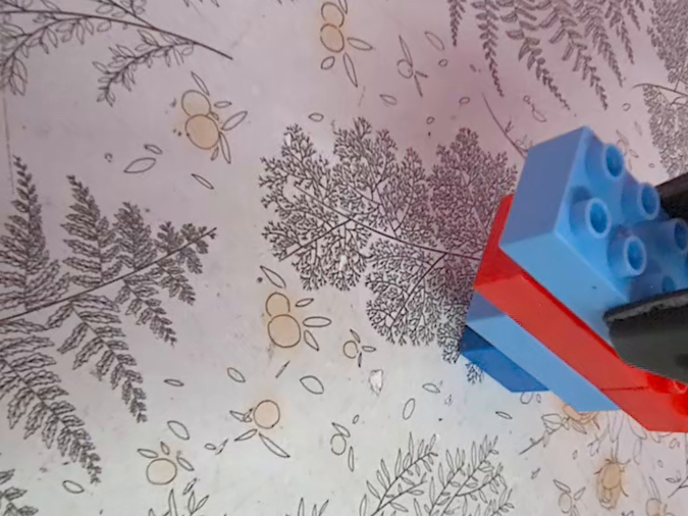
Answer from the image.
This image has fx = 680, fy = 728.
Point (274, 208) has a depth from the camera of 8.4 inches.
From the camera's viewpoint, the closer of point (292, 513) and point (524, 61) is point (292, 513).
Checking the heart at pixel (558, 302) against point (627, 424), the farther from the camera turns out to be point (627, 424).
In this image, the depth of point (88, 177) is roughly 7.3 inches.
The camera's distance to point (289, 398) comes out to 8.1 inches.
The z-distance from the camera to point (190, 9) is 8.3 inches.
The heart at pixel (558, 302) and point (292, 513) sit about 3.8 inches from each other.
